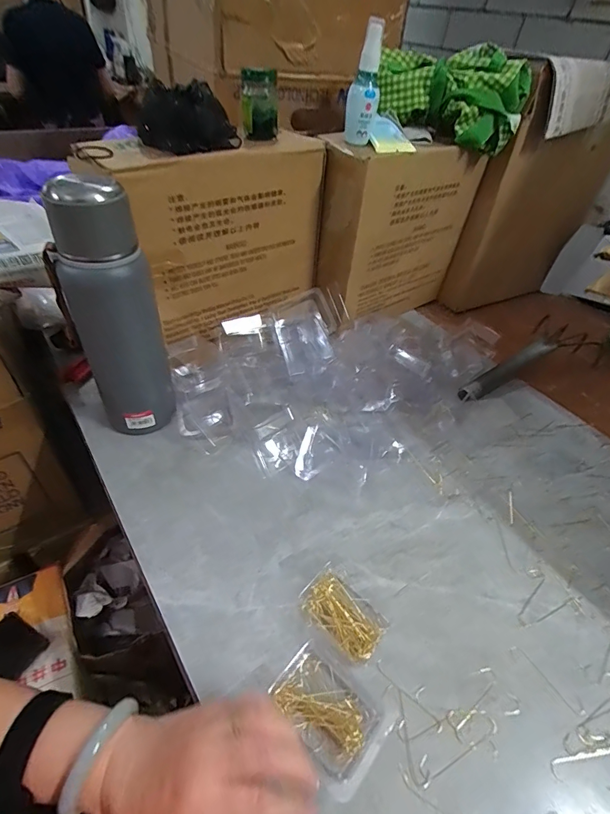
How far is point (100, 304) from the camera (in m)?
0.40
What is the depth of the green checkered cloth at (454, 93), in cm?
57.7
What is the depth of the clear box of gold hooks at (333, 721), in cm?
31.2
